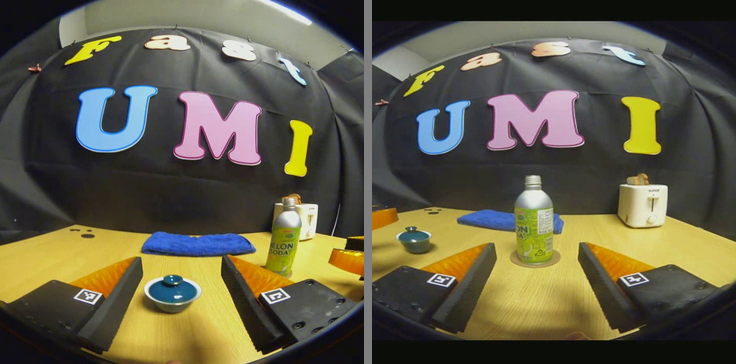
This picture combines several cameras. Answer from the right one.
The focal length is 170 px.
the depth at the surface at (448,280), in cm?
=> 6.3 centimeters
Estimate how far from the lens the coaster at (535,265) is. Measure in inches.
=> 10.5 inches
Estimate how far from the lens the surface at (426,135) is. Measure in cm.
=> 60.1 centimeters
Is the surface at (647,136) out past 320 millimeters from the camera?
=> Yes
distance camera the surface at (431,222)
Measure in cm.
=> 46.2 centimeters
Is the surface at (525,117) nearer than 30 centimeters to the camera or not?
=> No
